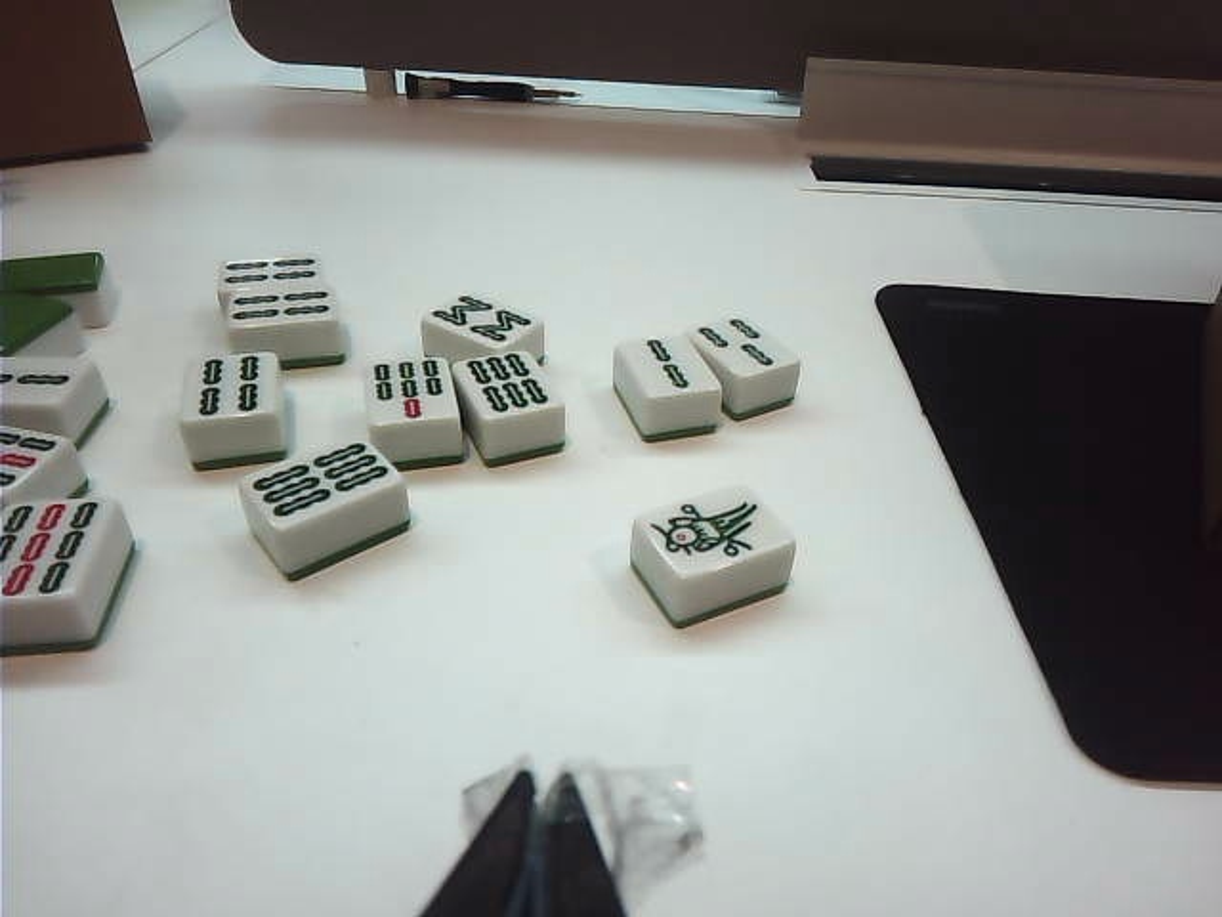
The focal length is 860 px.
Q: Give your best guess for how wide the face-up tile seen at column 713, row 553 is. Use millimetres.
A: 49mm
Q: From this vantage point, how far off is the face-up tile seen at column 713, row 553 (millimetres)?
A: 263mm
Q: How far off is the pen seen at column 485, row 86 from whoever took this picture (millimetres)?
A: 689mm
